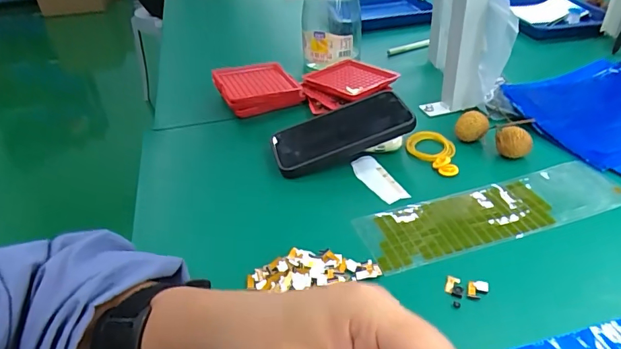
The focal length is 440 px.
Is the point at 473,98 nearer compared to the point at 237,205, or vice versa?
the point at 473,98

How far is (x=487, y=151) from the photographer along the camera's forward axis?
0.516 meters

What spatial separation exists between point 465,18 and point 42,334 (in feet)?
1.622

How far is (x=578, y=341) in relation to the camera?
31.4cm

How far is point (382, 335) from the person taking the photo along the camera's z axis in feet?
0.541

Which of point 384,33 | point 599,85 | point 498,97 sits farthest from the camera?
point 384,33

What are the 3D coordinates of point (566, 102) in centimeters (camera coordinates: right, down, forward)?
(33.9, -9.5, 58.6)

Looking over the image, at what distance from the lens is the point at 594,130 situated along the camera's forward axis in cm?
53.6

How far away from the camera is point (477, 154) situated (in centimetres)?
52.2

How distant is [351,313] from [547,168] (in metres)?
0.400

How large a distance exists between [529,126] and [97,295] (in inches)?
19.08

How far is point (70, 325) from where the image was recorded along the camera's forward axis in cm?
24.7

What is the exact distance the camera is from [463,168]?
52.2cm

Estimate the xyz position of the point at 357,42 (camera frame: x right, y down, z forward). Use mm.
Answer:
(80, -222, 747)

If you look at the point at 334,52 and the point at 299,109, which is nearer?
the point at 299,109

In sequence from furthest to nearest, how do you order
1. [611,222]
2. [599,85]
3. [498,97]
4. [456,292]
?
[599,85] → [498,97] → [611,222] → [456,292]

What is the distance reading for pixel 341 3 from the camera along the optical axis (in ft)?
2.294

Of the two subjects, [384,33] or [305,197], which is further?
[384,33]

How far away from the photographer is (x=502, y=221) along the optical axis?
0.434m

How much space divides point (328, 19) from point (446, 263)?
20.33 inches

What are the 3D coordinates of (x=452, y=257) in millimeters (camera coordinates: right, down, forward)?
(122, 71, 381)

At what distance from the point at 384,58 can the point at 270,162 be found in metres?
0.298

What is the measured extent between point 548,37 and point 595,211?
50.1 centimetres
